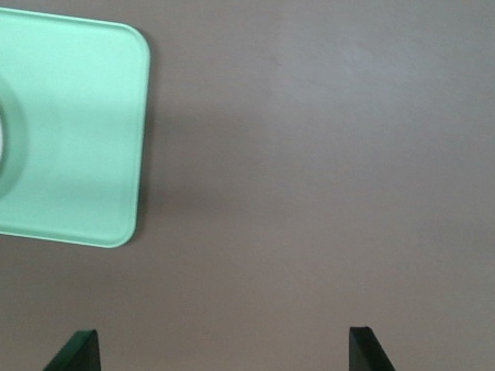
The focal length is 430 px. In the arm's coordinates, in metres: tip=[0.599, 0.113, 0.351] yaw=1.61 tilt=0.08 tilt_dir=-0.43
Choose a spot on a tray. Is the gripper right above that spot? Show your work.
Tray: pixel (66, 79)
Spot straight below the gripper: (251, 176)
Offset right in the picture ~ -0.213 m
Offset up in the picture ~ 0.116 m
Picture right, in the arm's axes = (cos(yaw), sin(yaw)) = (cos(1.61), sin(1.61)) = (-0.039, 0.999)
Picture up, in the arm's axes = (-sin(yaw), cos(yaw)) = (-0.999, -0.039)
Move = offset right * picture right + offset up * picture up = -0.213 * (-0.039, 0.999) + 0.116 * (-0.999, -0.039) = (-0.108, -0.217) m
Goal = tip + move = (0.599, 0.113) + (-0.108, -0.217) = (0.491, -0.104) m
Length of the move = sqrt((-0.108)**2 + (-0.217)**2) = 0.242 m
Lined up (within 0.02 m)? 0.242 >= 0.02, so no
